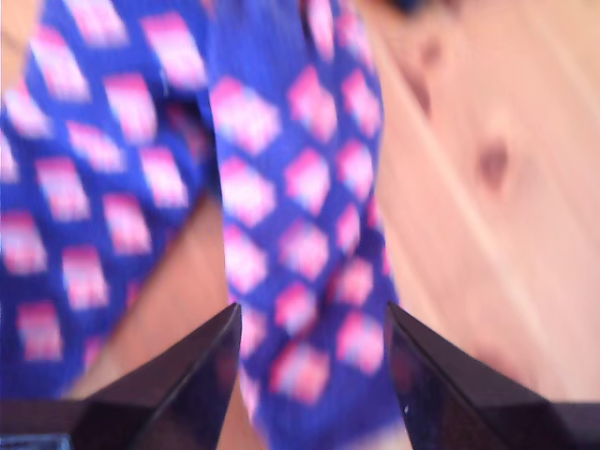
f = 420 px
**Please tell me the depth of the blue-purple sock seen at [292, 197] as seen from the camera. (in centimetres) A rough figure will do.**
The camera is 16 centimetres from the blue-purple sock seen at [292, 197].

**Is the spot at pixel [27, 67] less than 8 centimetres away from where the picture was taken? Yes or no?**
No.

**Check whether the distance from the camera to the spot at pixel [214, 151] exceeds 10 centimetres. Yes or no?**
Yes.

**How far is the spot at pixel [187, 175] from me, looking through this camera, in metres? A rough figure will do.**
It's about 0.19 metres away.

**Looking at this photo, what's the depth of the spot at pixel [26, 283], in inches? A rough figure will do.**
The depth is 7 inches.

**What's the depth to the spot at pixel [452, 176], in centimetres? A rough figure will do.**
The spot at pixel [452, 176] sits about 22 centimetres away.

